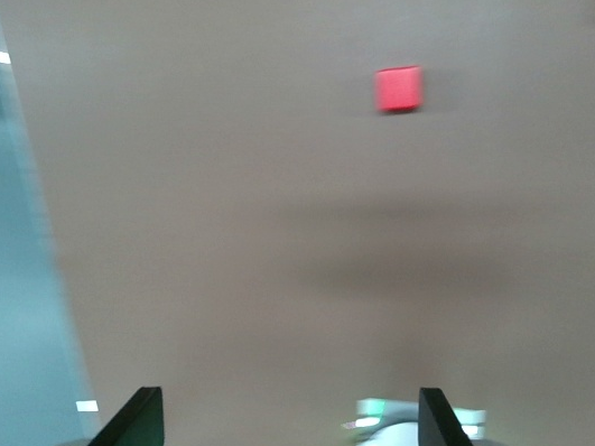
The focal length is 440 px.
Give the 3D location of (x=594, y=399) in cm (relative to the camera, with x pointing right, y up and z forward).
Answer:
(46.3, -27.5, 64.2)

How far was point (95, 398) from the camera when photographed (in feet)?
3.002

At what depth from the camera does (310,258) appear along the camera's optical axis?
27.09 inches

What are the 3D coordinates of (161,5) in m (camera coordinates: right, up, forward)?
(-0.189, 0.305, 0.622)

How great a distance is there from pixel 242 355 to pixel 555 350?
1.694ft

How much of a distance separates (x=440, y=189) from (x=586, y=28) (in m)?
0.255

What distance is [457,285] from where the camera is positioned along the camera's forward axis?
0.641m

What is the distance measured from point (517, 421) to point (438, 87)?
0.551 m

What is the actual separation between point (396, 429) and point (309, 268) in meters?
0.315

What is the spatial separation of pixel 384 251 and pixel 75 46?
0.561 m

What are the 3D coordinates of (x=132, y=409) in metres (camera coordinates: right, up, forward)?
(-0.050, -0.057, 0.132)

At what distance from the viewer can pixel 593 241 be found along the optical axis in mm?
574

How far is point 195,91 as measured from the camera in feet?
2.130

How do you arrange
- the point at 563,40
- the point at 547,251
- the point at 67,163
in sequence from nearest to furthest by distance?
1. the point at 563,40
2. the point at 547,251
3. the point at 67,163

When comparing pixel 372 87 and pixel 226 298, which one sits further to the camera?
pixel 226 298

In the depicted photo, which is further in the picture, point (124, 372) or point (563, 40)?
point (124, 372)

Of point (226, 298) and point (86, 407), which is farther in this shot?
point (86, 407)

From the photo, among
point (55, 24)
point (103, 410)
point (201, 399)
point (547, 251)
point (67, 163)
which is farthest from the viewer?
point (103, 410)

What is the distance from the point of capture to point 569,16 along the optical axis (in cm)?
50.3

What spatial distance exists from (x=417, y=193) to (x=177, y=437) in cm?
69.8

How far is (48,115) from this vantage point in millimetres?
726

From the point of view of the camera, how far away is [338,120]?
0.611 metres

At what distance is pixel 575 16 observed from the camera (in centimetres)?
50.2
